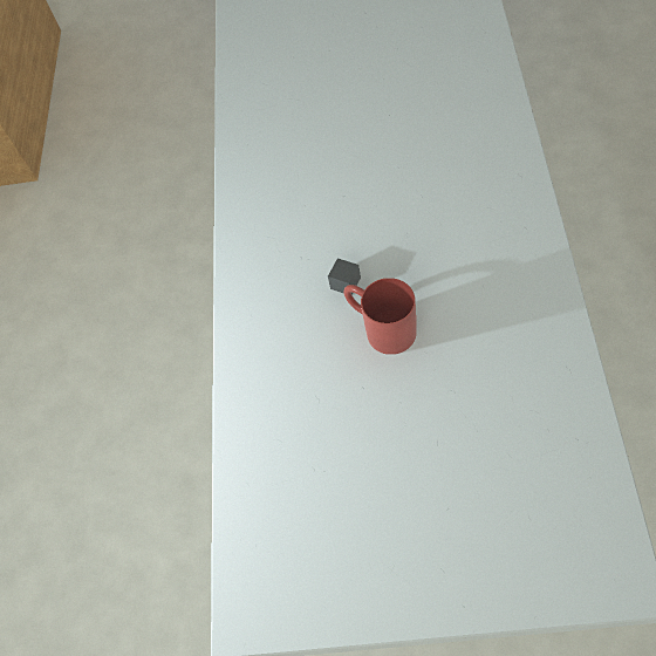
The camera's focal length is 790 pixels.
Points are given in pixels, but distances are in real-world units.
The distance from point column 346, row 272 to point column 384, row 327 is 5.3 in.
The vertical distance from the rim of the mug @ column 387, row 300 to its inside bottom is 3.0 in.
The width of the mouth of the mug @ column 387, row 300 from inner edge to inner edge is 2.6 in.
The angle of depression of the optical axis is 59°.
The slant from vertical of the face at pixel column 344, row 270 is 90°.
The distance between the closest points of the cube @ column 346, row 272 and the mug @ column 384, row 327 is 0.8 in.
